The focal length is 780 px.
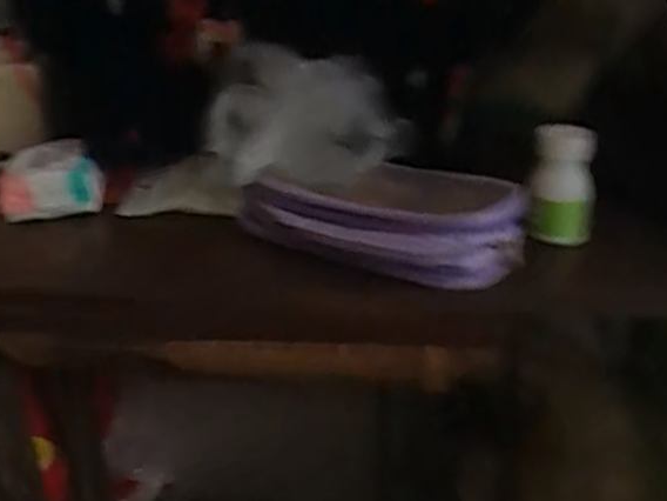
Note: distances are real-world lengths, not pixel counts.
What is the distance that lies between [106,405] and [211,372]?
0.425 m

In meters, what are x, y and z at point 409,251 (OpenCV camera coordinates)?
(0.052, 0.000, 0.540)

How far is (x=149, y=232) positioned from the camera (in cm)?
67.1

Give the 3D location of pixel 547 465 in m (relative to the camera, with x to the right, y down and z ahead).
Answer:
(0.223, 0.223, 0.828)

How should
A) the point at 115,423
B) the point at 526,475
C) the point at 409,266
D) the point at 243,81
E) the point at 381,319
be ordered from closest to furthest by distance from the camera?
1. the point at 409,266
2. the point at 381,319
3. the point at 243,81
4. the point at 526,475
5. the point at 115,423

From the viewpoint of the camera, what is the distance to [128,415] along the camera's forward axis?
1.093m

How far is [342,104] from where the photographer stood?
646 millimetres

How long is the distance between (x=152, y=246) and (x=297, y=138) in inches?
6.19

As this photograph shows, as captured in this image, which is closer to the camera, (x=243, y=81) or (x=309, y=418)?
(x=243, y=81)

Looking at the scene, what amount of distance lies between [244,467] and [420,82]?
732mm

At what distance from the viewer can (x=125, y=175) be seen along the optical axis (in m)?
0.711

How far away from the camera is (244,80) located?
68.3cm

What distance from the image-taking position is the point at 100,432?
108.0cm

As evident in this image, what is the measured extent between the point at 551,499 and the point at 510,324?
0.299 meters

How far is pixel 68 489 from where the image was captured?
3.441ft

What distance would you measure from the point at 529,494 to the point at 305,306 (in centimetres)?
38.1

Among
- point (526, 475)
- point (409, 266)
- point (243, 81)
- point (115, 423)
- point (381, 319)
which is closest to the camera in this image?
point (409, 266)

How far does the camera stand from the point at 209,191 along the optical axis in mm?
667

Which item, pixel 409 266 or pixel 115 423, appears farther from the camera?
pixel 115 423

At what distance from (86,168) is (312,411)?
22.74 inches

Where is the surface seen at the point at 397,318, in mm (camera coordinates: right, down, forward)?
(49, 51, 599)

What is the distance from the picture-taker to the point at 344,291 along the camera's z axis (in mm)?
593
